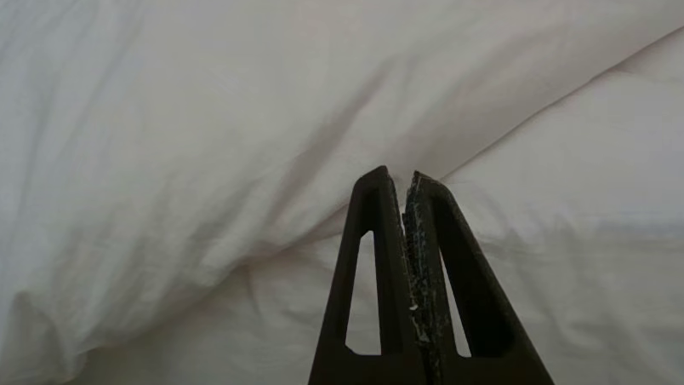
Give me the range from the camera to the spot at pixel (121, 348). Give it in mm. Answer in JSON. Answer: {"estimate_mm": 370}
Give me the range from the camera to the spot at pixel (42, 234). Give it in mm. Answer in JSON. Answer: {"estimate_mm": 275}
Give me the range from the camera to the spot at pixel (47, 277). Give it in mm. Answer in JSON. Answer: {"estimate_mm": 274}
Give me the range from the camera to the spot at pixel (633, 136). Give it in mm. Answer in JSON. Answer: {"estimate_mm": 331}
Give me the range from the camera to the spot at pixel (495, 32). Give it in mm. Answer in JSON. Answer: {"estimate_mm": 315}
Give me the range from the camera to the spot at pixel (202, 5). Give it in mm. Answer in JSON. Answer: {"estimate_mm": 326}
